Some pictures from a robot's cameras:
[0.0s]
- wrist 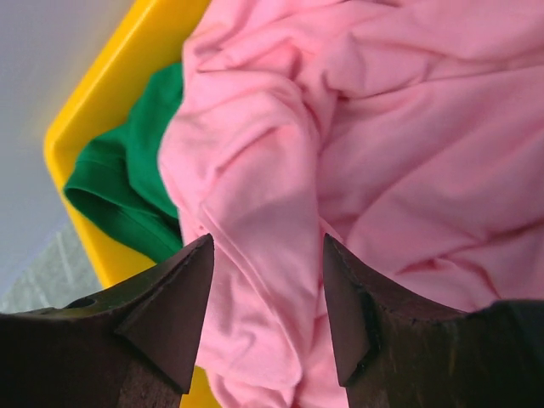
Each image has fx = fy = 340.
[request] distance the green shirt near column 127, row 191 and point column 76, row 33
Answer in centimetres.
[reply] 9.0 centimetres.
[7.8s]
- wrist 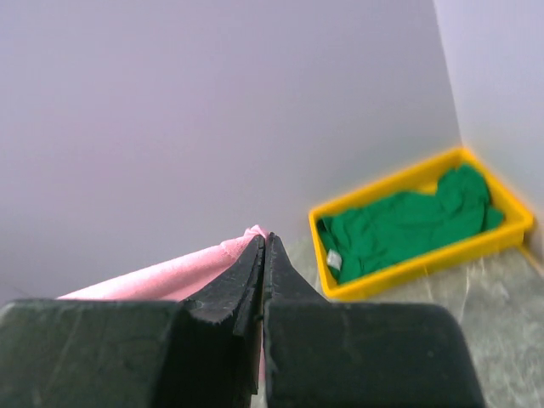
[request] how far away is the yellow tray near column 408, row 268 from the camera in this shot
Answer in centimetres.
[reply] 58.2 centimetres.
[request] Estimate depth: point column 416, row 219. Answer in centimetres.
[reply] 70.0 centimetres.
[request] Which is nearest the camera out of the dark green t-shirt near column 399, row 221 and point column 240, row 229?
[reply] The dark green t-shirt near column 399, row 221.
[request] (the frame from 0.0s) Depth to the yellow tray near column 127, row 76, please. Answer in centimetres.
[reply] 18.8 centimetres.
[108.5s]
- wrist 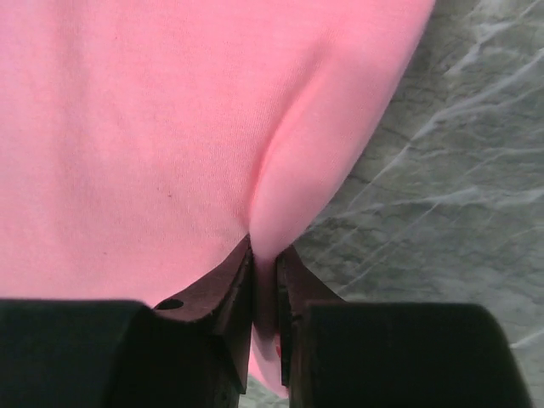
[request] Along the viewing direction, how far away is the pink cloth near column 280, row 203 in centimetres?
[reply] 12.7 centimetres.
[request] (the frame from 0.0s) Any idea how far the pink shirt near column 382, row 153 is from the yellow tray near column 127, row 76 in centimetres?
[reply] 14.6 centimetres.
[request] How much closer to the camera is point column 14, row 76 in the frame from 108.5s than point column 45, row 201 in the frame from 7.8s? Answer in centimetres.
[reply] 62.3 centimetres.
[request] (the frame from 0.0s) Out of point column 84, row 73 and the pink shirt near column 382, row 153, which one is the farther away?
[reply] Point column 84, row 73.
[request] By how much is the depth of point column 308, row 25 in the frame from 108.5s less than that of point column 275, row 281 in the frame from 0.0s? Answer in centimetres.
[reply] 4.7 centimetres.
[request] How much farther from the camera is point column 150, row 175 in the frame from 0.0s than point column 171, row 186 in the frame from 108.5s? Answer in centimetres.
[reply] 6.7 centimetres.
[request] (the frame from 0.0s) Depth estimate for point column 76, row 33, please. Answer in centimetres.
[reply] 16.8 centimetres.
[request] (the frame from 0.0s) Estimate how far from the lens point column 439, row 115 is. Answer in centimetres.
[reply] 14.1 centimetres.
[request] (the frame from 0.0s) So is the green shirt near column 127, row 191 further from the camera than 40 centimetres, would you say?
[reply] No.
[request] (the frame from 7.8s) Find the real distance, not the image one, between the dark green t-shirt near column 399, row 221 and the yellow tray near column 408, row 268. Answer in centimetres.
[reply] 16.2 centimetres.
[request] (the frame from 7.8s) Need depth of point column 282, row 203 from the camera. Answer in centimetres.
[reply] 79.1 centimetres.
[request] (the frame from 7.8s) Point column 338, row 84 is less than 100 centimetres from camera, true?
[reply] Yes.
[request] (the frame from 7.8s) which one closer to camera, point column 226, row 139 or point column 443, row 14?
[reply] Point column 443, row 14.
